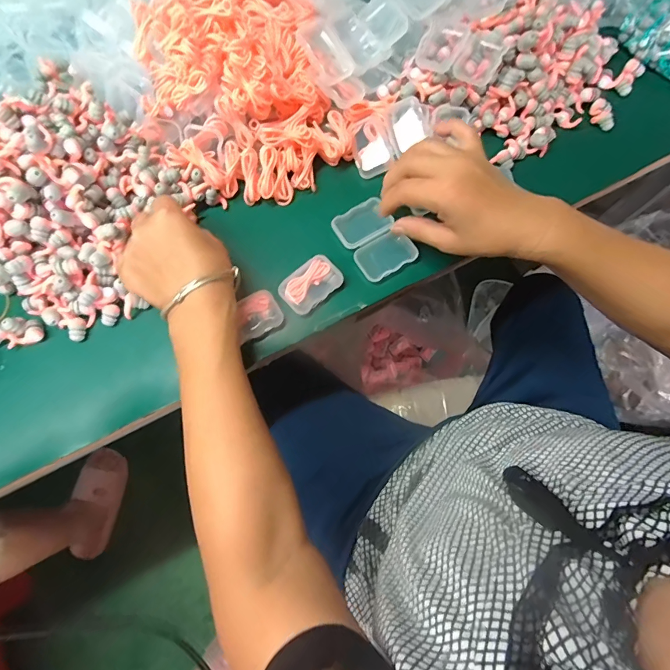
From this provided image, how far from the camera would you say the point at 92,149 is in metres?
0.346

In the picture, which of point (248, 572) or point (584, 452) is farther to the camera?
point (584, 452)

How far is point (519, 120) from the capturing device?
39.3 cm

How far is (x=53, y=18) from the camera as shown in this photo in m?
0.399

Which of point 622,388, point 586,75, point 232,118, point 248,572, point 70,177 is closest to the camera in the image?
point 248,572

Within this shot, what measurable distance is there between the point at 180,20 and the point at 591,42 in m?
0.417

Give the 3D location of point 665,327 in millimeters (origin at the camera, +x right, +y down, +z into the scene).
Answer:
(265, -6, 309)

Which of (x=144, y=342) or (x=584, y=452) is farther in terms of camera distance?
(x=144, y=342)

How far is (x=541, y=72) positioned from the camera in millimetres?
385

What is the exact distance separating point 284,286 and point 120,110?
0.245 m

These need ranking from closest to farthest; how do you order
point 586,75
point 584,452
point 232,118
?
point 584,452 < point 232,118 < point 586,75

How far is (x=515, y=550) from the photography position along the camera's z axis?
0.766 feet

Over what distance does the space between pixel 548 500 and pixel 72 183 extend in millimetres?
429

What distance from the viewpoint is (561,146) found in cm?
42.8

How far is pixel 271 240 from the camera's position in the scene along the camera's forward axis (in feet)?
1.306

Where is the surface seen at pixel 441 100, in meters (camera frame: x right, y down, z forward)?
(0.106, -0.235, 0.385)

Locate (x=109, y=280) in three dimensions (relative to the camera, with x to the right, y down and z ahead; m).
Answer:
(-0.201, -0.048, 0.342)

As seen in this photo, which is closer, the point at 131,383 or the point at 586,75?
the point at 131,383

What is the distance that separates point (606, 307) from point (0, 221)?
51.3 cm

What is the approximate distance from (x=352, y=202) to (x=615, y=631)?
14.67 inches

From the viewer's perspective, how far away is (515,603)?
20.6 centimetres

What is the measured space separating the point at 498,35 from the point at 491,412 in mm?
373

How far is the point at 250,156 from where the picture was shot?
1.191ft
